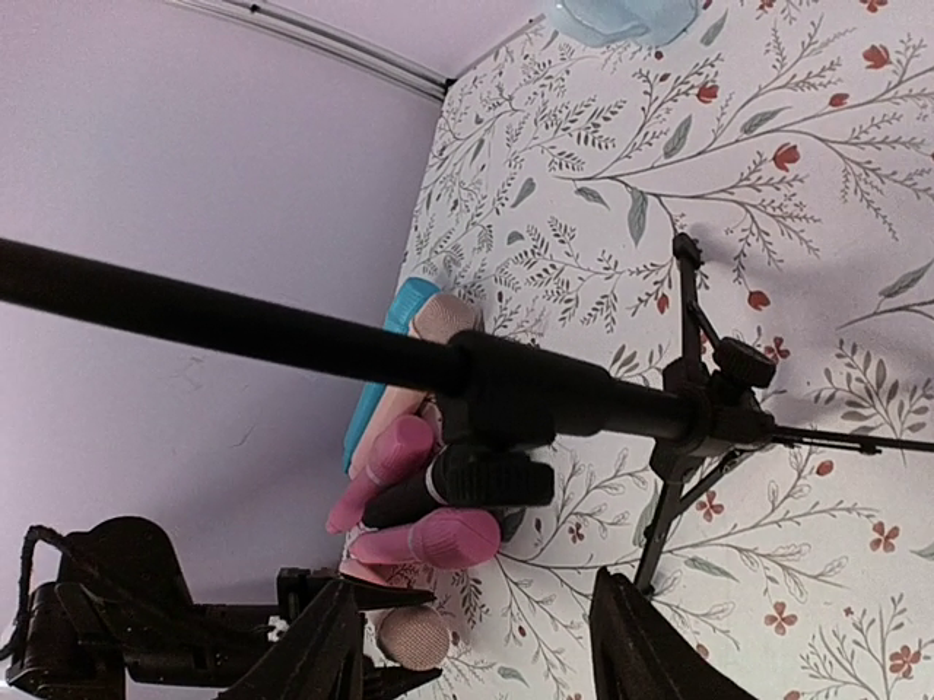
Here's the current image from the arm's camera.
> Along the approach axis only, how far from the fingertips to the tripod at pixel (511, 394)? I need it in cm.
2.5 cm.
> Where is the tripod at pixel (511, 394) left-right relative to the gripper fingers, and how far? I need it in cm.
Should be 0.7 cm to the right.
> Given the wrist camera frame, should the end effector be moved up or down to point directly at the tripod at pixel (511, 394)?
The answer is up.
